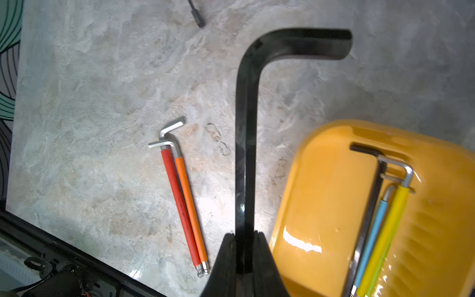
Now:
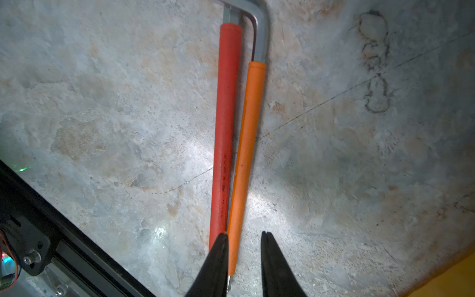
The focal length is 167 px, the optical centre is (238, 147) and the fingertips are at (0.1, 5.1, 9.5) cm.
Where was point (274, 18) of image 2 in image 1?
[179, 139]
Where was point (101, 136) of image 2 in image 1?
[129, 215]
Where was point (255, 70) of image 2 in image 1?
[178, 160]
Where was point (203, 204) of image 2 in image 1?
[181, 229]
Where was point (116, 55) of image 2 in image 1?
[128, 177]
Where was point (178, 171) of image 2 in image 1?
[166, 217]
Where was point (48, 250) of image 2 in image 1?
[115, 295]
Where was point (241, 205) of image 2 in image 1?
[195, 219]
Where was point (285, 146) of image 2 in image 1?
[203, 183]
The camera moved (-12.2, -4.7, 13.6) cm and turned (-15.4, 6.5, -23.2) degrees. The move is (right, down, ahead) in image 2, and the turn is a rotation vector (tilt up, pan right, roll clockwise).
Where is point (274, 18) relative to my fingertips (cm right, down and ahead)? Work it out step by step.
In image 1: (179, 139)
Lens distortion: small
Without the rotation = (179, 139) rotated by (15.4, -6.5, 23.2) degrees = (171, 62)
Shift in x = 171 - 274 = -103 px
Pixels from centre = 171 - 238 = -67 px
Depth = (focal length * move right - pixels from centre * move ahead) / shift = (167 * (-12.2) - (-67) * 13.6) / (-103) = (-2037.4 - (-911.2)) / (-103) = -1126.2 / (-103) = 10.9 cm
Right of the camera ≈ 2.4 cm
Down from the camera ≈ -7.8 cm
Offset = (right, down, depth) - fingertips = (2.4, -7.8, 10.9) - (0.1, 5.1, 9.5) = (2.3, -12.9, 1.4) cm
Between the fingers? no
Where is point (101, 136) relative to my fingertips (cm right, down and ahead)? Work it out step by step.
In image 1: (129, 215)
Lens distortion: small, but non-square pixels can throw off triangulation
Depth ≈ 14.7 cm
Right of the camera ≈ -12.2 cm
Down from the camera ≈ -0.9 cm
Offset = (right, down, depth) - fingertips = (-12.2, -0.9, 14.7) - (0.1, 5.1, 9.5) = (-12.3, -6.0, 5.2) cm
Between the fingers? no
